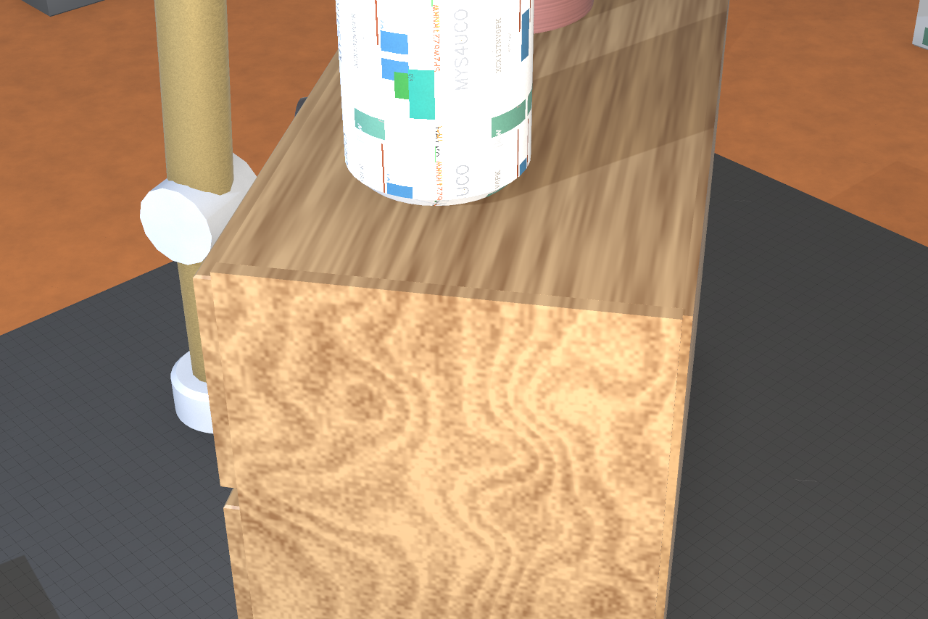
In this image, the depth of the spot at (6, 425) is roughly 101.5cm.
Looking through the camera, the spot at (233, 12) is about 326.3cm away.
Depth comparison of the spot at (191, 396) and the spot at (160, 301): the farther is the spot at (160, 301).
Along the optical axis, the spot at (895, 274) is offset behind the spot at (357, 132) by 60.6cm.
